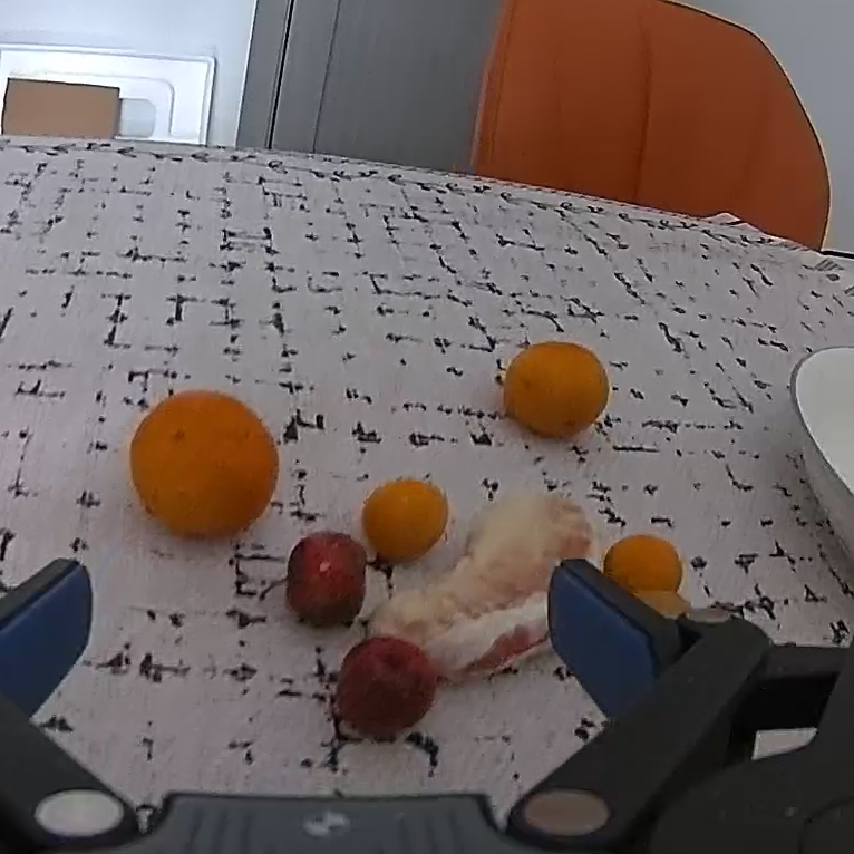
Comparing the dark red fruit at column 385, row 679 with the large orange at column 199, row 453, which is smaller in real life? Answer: the dark red fruit
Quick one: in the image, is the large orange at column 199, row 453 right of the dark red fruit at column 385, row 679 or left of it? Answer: left
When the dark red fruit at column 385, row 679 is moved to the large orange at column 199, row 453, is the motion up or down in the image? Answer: up
